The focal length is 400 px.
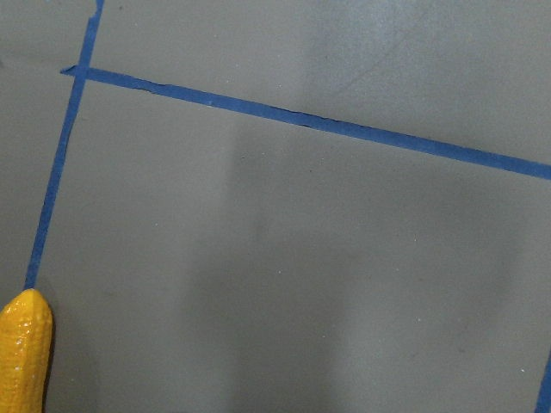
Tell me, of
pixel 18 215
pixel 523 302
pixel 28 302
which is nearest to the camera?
pixel 523 302

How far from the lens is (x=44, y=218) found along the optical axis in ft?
1.083

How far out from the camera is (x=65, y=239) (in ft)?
1.075

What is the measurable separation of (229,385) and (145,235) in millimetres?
134

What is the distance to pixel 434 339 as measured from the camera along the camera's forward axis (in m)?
0.290

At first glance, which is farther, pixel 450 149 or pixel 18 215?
pixel 18 215

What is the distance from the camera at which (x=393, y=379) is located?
29.3cm

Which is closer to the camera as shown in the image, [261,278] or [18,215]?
[261,278]

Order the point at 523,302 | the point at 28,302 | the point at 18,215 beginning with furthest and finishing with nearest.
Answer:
the point at 18,215 → the point at 28,302 → the point at 523,302

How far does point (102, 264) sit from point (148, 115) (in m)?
0.126

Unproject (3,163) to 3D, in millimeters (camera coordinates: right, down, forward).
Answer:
(-231, -36, 336)

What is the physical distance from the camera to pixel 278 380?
0.304 metres

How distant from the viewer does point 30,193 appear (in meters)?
0.332

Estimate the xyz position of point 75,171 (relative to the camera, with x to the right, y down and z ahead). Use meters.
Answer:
(-0.165, -0.028, 0.327)

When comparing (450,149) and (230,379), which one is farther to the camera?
(230,379)

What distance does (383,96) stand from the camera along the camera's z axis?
29.5 cm

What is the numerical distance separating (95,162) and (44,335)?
0.142 meters

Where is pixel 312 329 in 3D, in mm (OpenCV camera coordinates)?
(27, 94, 301)

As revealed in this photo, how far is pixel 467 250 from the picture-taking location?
28.7cm

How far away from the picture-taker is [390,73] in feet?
0.967

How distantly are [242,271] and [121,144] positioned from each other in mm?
142

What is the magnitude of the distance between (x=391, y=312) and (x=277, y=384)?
0.335 ft

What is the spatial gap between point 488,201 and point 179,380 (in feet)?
0.887
